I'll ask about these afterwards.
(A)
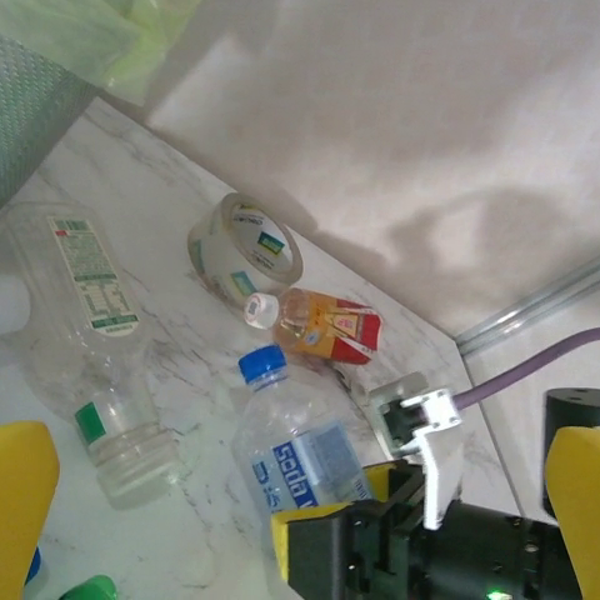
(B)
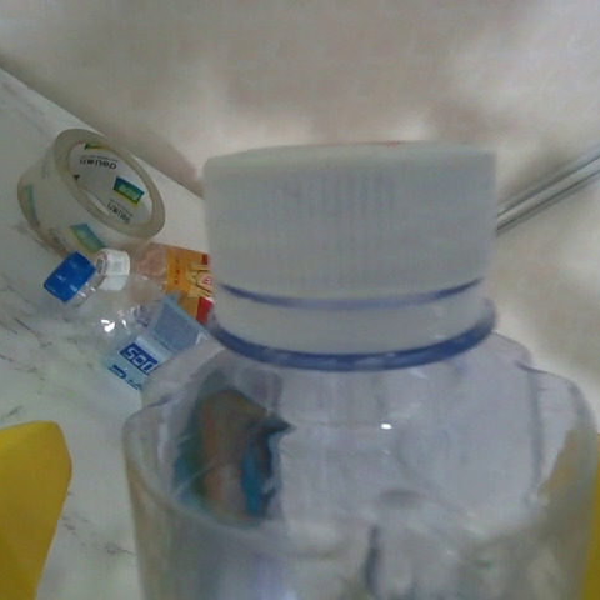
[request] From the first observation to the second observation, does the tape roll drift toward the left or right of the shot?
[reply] left
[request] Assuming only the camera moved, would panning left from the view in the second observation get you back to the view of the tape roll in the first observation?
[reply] yes
